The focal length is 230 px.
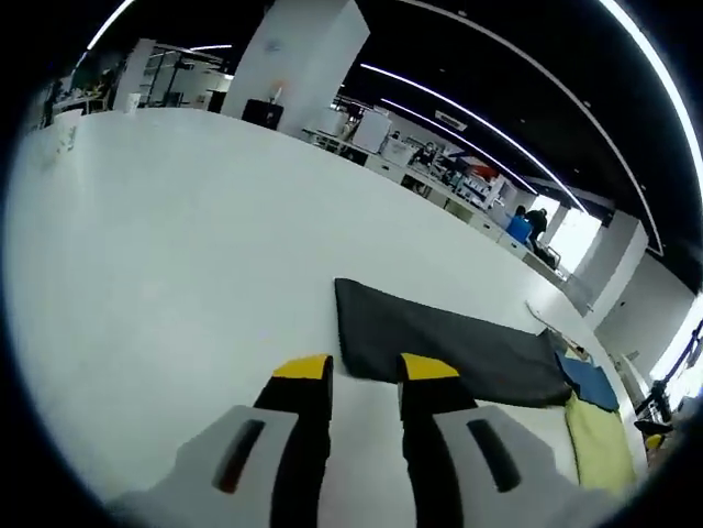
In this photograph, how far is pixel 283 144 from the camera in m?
0.657

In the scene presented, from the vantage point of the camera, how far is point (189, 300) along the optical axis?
10.8cm

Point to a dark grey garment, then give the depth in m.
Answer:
[450, 347], 0.179 m

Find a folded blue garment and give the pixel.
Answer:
(588, 380)

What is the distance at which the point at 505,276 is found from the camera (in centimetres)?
47.9

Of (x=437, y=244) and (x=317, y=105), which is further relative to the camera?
(x=317, y=105)

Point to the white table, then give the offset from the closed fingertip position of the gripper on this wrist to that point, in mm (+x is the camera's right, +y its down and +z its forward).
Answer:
[166,254], offset (-138, -54, -2)

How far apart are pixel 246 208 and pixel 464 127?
5621 millimetres

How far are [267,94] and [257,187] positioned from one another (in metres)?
2.211

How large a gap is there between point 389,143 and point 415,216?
5.295 feet

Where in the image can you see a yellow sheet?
[593, 440]

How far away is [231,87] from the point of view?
66.90 inches

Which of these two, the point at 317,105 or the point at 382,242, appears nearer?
the point at 382,242

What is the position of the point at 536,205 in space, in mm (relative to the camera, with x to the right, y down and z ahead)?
(4953, -1531, 5086)

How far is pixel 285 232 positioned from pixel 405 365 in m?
0.172

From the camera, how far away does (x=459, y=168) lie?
4.472 metres

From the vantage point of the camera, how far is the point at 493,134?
13.208 feet

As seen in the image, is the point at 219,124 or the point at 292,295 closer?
the point at 292,295

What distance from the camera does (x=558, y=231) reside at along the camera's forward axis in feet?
13.855

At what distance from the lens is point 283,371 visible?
0.085 meters

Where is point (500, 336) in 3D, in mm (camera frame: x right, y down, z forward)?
(165, 92, 231)
